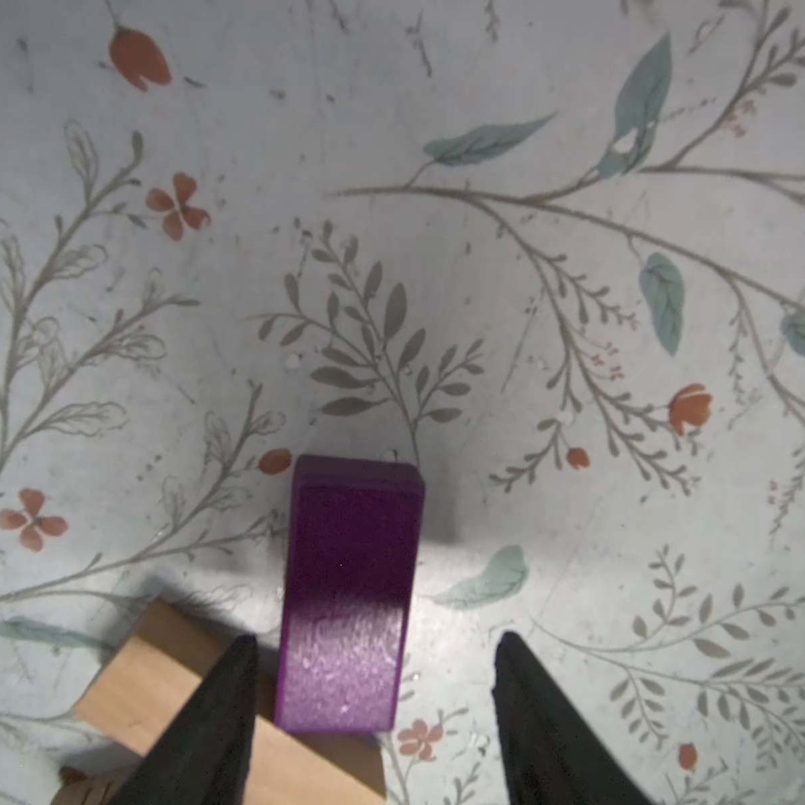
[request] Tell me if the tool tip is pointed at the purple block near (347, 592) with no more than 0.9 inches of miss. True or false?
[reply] true
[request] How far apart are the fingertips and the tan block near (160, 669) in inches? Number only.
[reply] 1.8
